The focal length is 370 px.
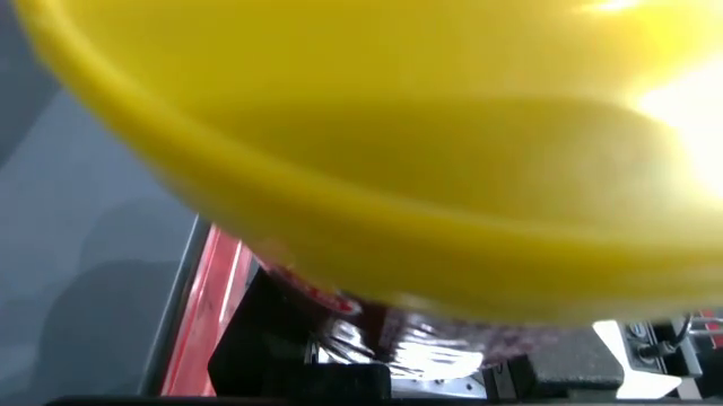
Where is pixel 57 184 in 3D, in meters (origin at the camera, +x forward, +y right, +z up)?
(0.232, -0.194, 0.015)

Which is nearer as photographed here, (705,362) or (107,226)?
(107,226)

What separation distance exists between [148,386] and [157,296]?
0.165ft

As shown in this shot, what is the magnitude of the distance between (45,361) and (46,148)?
0.14m

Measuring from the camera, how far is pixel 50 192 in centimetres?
22.8

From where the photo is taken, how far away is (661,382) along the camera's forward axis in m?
0.44

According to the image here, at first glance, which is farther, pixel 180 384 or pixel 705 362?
pixel 705 362

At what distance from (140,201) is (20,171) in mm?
69

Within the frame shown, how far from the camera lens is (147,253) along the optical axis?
0.760 ft

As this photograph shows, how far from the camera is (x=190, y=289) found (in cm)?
23.3

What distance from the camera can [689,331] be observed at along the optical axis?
0.43 metres

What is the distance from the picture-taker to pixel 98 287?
8.35 inches

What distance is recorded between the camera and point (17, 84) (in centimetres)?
25.5

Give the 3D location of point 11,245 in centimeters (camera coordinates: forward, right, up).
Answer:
(20.7, -19.9, -2.1)

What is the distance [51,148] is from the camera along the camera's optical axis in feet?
0.79

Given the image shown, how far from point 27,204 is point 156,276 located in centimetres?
8.8

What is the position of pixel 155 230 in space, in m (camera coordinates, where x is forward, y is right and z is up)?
(0.241, -0.136, -0.015)

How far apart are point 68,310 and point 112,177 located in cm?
9.0

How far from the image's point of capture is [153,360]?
8.07 inches
